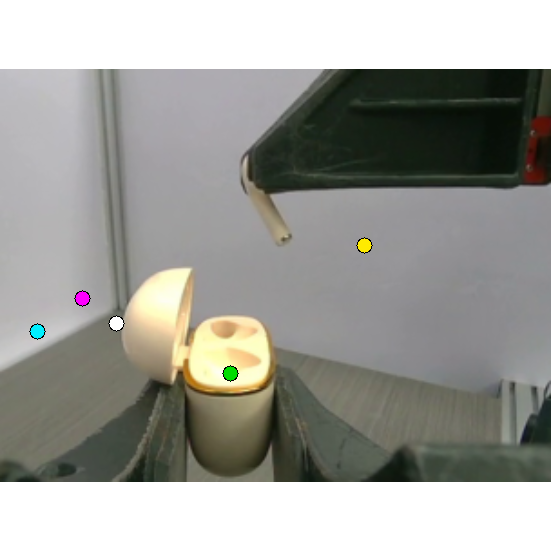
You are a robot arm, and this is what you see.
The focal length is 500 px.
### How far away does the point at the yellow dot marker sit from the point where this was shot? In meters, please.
0.816 meters.

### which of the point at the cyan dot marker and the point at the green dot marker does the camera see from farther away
The point at the cyan dot marker.

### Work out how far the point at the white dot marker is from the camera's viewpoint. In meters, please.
0.996 meters.

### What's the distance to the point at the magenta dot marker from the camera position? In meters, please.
0.976 meters.

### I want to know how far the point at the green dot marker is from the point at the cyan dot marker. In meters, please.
0.873 meters.

